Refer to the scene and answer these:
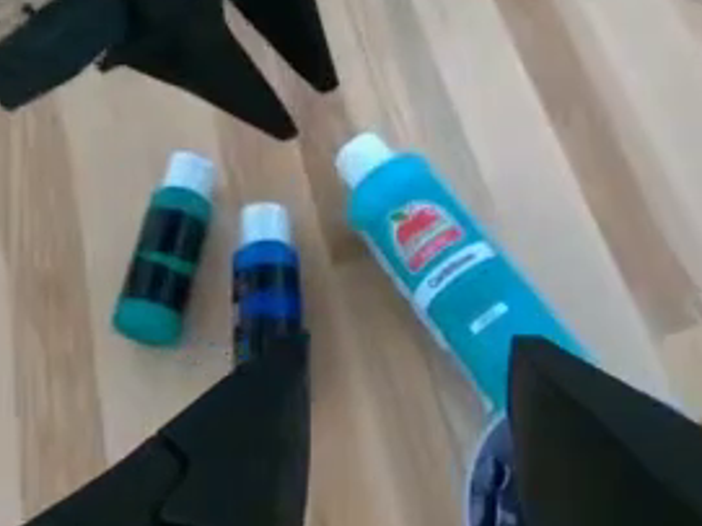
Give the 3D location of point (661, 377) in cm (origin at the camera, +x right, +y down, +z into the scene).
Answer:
(13.8, 5.0, 37.9)

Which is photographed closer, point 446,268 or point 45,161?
point 446,268

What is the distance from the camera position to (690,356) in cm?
38.0

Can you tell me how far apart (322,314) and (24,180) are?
20.8 centimetres

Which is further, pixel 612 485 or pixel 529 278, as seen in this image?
pixel 529 278

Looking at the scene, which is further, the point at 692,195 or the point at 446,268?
the point at 692,195

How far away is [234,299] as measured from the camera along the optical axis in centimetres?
40.6

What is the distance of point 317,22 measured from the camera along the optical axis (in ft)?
1.101

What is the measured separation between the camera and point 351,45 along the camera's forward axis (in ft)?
1.611

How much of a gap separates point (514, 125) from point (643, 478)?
39.3cm

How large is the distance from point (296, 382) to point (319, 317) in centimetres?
33.2

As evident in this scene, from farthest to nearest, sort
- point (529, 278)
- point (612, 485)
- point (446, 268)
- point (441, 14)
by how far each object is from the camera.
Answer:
point (441, 14) > point (529, 278) > point (446, 268) > point (612, 485)

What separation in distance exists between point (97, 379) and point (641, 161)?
0.977 ft

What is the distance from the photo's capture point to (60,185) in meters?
0.487

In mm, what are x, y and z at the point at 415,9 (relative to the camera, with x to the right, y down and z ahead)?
(38, -151, 493)

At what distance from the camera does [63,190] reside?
48.4 cm

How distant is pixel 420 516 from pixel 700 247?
0.595 ft

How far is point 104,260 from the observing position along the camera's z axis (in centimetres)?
45.9

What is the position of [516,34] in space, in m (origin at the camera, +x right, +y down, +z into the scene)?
(0.093, -0.129, 0.471)

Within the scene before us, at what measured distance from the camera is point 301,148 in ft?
1.528

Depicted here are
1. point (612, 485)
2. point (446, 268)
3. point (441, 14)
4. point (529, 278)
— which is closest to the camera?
point (612, 485)

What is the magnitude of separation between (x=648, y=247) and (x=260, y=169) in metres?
0.207

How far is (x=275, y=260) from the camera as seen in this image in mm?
406
